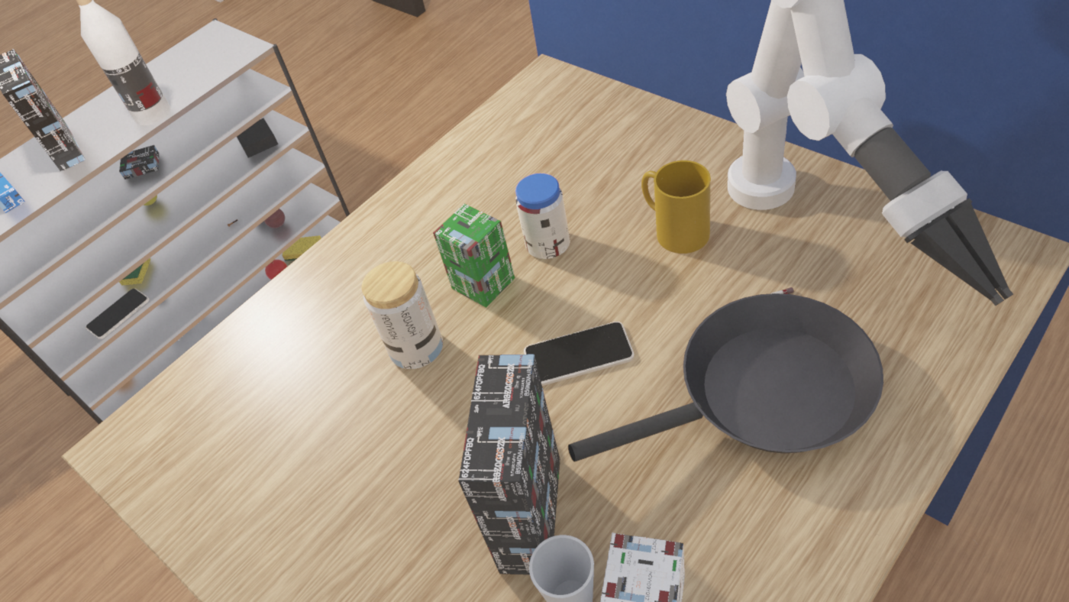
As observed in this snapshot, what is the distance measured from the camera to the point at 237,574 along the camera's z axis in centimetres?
104.3

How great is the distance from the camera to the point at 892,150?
38.97 inches

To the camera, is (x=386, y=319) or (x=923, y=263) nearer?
(x=386, y=319)

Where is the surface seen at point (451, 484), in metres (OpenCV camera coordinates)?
(-0.104, 0.231, 1.079)

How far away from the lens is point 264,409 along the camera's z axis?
1198 millimetres

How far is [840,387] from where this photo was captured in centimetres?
108.2

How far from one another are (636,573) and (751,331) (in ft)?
1.35

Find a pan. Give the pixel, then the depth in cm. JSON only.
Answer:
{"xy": [769, 378], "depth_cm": 110.6}

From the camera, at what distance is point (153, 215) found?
2219mm

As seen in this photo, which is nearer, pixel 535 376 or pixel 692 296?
pixel 535 376

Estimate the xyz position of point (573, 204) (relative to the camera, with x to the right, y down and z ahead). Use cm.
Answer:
(6.2, -15.5, 137.2)

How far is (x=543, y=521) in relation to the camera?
3.081ft

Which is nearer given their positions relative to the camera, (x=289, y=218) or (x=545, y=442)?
(x=545, y=442)

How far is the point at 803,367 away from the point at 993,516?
3.335ft

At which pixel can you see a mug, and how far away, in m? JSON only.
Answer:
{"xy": [680, 214], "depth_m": 1.209}

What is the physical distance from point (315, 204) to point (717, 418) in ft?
5.85

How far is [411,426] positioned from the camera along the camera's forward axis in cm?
114.4

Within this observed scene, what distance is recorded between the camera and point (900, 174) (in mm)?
984

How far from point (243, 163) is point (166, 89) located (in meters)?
0.28
